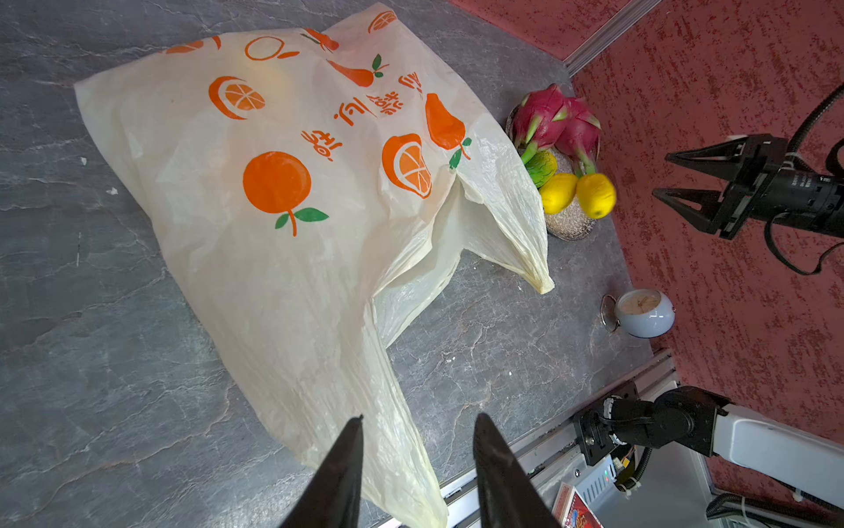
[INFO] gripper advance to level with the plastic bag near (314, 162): 15.3 centimeters
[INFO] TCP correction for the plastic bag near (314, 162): 7.3 centimeters to the left and 5.3 centimeters up
